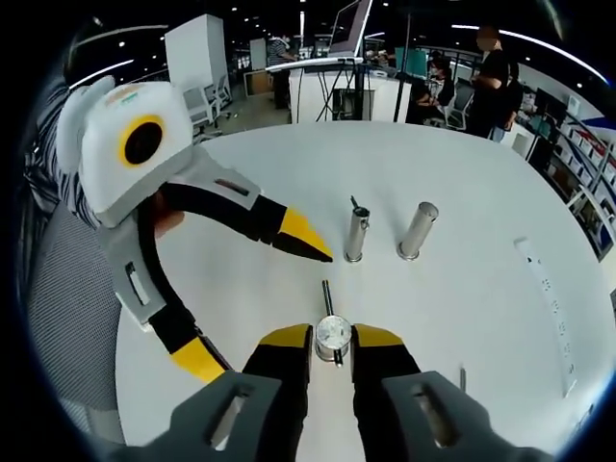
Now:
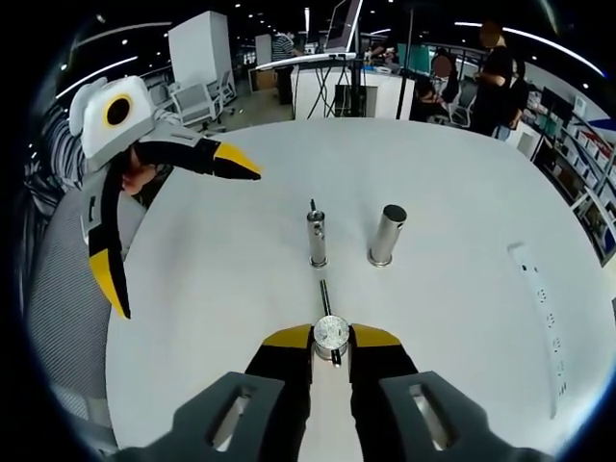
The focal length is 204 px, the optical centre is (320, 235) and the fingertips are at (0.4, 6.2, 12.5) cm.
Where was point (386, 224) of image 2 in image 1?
[420, 219]
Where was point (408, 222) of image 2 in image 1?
[438, 218]
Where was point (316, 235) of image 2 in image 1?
[362, 229]
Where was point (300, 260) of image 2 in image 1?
[335, 256]
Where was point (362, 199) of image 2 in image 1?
[382, 197]
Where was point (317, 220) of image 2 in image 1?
[362, 216]
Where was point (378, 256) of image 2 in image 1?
[408, 250]
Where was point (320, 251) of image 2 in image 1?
[357, 246]
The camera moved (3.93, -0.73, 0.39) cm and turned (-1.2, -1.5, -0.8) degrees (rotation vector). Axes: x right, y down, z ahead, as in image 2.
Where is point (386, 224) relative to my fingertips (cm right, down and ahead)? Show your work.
In image 1: (420, 219)
Lens distortion: too large to triangulate
Estimated depth ~ 15.6 cm
Right of the camera ~ 5.2 cm
Down from the camera ~ -0.9 cm
From the fingertips = (right, down, depth) - fingertips = (5.2, -0.9, 15.6) - (0.4, 6.2, 12.5) = (4.8, -7.1, 3.1) cm
Is that point where the fingertips would close? no
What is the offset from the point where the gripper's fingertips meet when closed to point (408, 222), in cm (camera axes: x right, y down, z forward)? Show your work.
In image 1: (438, 218)
Lens distortion: too large to triangulate
Estimated depth ~ 23.3 cm
Right of the camera ~ 10.7 cm
Down from the camera ~ -1.6 cm
From the fingertips = (right, down, depth) - fingertips = (10.7, -1.6, 23.3) - (0.4, 6.2, 12.5) = (10.3, -7.8, 10.8) cm
Is that point where the fingertips would close? no
